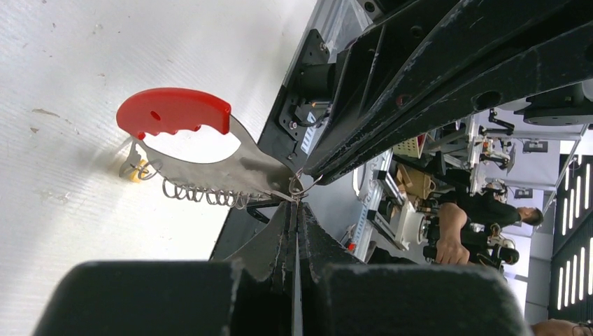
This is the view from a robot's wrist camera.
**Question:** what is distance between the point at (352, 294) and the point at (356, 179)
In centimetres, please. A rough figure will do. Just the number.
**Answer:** 75

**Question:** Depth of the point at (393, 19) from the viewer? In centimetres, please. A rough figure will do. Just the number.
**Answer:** 14

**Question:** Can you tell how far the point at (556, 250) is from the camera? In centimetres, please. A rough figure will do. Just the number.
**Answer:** 413

